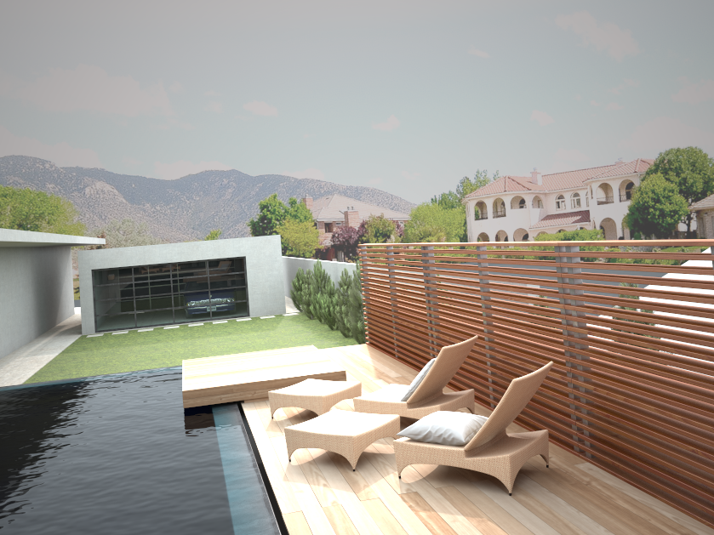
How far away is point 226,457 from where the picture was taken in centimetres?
716

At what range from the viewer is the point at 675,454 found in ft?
16.4

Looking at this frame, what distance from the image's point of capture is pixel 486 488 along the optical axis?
18.9 ft

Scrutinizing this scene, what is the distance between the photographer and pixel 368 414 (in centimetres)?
710

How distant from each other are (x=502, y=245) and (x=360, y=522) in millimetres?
3075

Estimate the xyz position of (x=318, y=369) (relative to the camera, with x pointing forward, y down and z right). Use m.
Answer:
(9.87, 1.30, -0.49)

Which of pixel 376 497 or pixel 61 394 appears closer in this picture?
pixel 376 497

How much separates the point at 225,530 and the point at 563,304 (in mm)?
3136

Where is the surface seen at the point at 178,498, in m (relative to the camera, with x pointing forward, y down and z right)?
(6.17, 1.80, -1.40)

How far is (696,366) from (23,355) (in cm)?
1971

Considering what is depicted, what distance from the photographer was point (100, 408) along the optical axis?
9.84 meters

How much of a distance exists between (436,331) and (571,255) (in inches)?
152

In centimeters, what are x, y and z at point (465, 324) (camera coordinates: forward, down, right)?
(879, 65, 126)

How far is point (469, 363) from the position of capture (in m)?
8.72

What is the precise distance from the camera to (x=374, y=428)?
6632mm

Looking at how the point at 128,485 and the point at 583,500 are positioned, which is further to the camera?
the point at 128,485

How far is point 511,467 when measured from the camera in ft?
18.2

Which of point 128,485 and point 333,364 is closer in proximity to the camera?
point 128,485

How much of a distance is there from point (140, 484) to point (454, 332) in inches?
152

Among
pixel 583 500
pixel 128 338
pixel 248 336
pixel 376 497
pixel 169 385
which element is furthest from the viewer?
pixel 128 338

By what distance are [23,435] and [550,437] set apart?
227 inches

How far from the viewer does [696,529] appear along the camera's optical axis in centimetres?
475

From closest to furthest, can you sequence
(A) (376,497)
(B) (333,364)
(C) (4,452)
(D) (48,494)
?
(A) (376,497), (D) (48,494), (C) (4,452), (B) (333,364)
